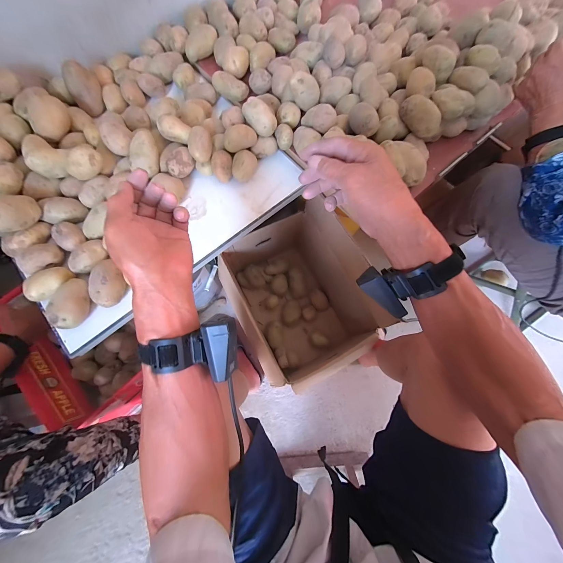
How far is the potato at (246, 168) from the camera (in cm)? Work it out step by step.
Opposite edges: (245, 149), (245, 182)
Actual size ≈ 7.1 cm
Apparent size = 182 − 149 = 33 px
Focal length ≈ 250 px
Distance = focal length × actual size ÷ apparent size = 250 × 7.1 ÷ 33 = 53.8 cm
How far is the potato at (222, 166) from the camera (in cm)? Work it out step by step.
Opposite edges: (222, 149), (222, 182)
Actual size ≈ 7.1 cm
Apparent size = 182 − 149 = 33 px
Distance = focal length × actual size ÷ apparent size = 250 × 7.1 ÷ 33 = 53.8 cm
